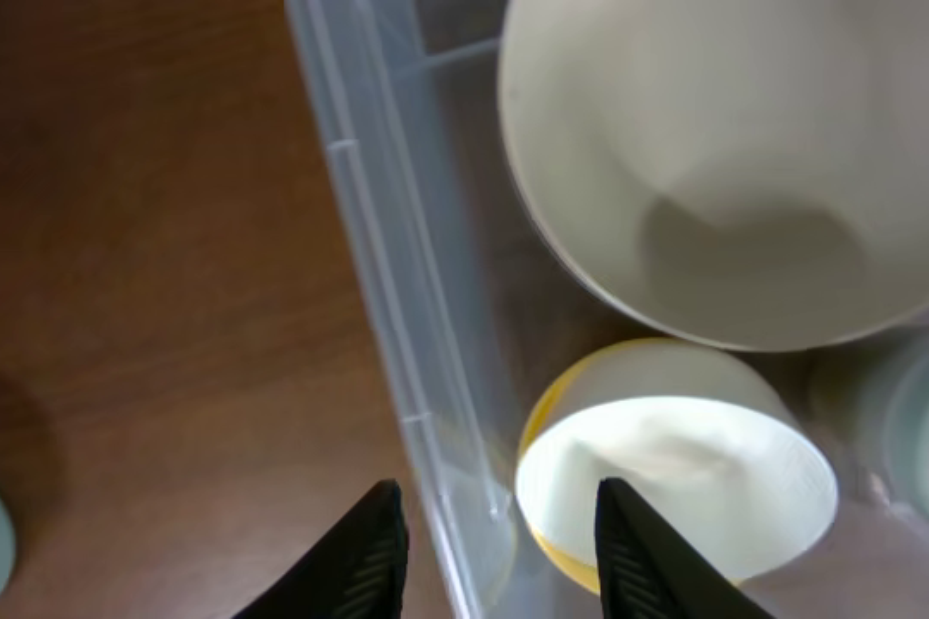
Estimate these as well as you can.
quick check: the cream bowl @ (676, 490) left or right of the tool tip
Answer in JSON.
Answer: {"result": "right"}
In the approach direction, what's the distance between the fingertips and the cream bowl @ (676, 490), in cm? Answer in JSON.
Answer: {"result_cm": 12.0}
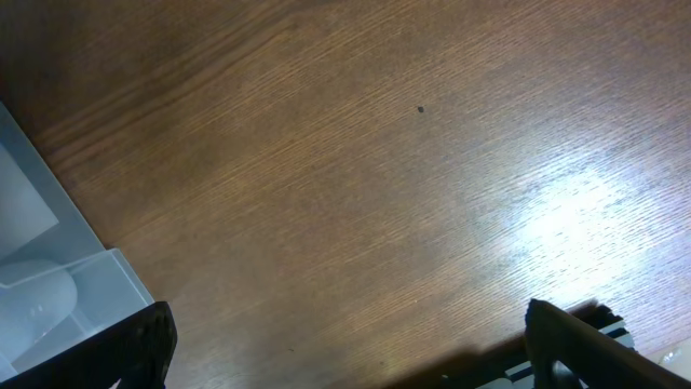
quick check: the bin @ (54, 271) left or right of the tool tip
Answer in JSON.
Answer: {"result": "left"}
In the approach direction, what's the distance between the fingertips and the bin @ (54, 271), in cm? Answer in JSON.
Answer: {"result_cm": 16.9}
